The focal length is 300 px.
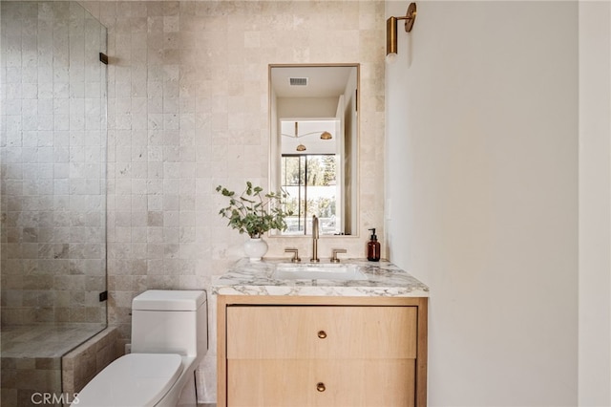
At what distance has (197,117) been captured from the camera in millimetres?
1793

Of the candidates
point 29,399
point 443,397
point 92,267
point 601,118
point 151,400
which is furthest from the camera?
point 92,267

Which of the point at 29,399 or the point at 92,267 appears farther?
the point at 92,267

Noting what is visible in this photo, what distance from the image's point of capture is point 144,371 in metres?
1.35

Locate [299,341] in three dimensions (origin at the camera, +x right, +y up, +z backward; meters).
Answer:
(-0.02, -0.52, -1.14)

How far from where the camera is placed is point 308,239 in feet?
5.92

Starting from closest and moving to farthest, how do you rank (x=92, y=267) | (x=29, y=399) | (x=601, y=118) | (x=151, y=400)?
(x=601, y=118) → (x=151, y=400) → (x=29, y=399) → (x=92, y=267)

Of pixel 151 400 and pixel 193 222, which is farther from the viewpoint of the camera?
pixel 193 222

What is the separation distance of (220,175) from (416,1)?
1.30m

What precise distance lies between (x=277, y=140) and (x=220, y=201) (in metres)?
0.50

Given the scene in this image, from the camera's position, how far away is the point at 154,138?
1.80 meters

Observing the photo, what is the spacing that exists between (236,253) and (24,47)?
1486 millimetres

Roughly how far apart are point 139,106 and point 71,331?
133cm

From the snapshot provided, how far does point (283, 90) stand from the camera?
1804mm

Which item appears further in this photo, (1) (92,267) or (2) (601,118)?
(1) (92,267)

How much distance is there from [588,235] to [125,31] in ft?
7.52

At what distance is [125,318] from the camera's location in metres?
1.80

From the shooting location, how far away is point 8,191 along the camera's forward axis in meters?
1.50

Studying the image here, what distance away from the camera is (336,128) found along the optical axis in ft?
5.88

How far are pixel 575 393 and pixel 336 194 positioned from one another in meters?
1.38

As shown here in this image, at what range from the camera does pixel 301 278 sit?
61.7 inches

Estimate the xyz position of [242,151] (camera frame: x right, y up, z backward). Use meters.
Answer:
(-0.38, 0.31, -1.80)

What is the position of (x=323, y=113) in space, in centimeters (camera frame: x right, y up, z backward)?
(10, 53, -179)
